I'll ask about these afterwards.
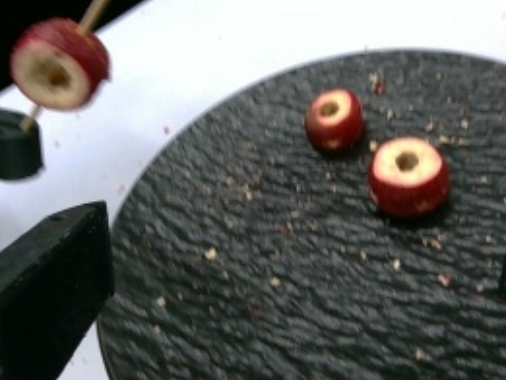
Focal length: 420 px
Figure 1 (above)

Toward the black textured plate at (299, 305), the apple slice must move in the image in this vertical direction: down.
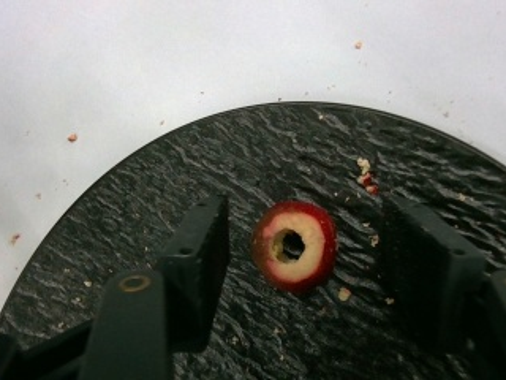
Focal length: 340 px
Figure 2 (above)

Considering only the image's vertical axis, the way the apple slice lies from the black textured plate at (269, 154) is down.
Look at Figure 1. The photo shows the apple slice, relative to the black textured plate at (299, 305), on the right.
